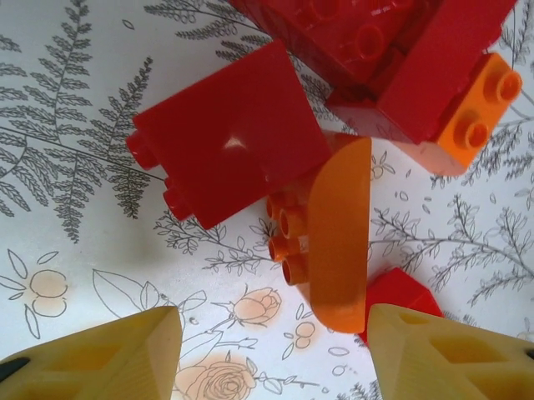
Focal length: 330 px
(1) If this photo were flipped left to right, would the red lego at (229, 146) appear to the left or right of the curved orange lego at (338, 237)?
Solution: Right
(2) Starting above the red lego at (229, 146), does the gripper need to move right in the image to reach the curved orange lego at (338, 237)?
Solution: Yes
